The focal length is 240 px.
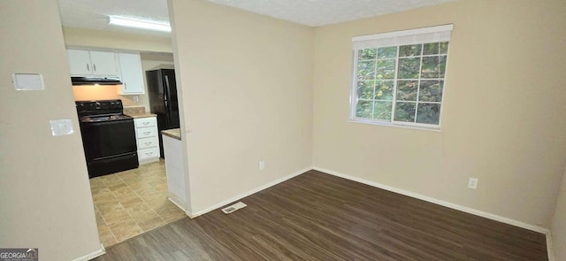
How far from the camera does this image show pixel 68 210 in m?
1.91

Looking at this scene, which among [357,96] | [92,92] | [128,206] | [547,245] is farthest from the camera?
[92,92]

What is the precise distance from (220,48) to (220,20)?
0.28m

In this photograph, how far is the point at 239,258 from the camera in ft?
6.72

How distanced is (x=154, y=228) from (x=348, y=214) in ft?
6.75

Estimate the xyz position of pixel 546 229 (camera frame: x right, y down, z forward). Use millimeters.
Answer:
(2541, 953, 2326)

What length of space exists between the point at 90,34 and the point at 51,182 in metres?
2.87

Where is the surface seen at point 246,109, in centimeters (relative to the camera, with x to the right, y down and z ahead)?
(-46, -27, 304)

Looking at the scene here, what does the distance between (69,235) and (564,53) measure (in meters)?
4.40

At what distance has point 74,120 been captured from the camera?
1859 millimetres

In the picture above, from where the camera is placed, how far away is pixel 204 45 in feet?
8.20

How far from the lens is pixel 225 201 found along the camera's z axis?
2.98 metres

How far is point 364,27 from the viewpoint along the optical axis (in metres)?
3.18

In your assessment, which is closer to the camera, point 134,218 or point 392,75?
point 134,218

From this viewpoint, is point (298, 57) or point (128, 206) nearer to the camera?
point (128, 206)

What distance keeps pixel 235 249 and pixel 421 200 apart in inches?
91.6

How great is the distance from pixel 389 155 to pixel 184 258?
8.79ft

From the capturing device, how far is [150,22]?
3.23 metres

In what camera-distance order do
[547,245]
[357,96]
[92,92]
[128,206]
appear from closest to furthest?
1. [547,245]
2. [128,206]
3. [357,96]
4. [92,92]

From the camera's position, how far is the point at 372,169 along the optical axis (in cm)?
343

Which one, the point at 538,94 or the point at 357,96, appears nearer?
the point at 538,94

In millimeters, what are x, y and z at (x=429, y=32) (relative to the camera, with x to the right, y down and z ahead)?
(1626, -1091, 2686)

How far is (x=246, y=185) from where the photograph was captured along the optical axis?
3.21m
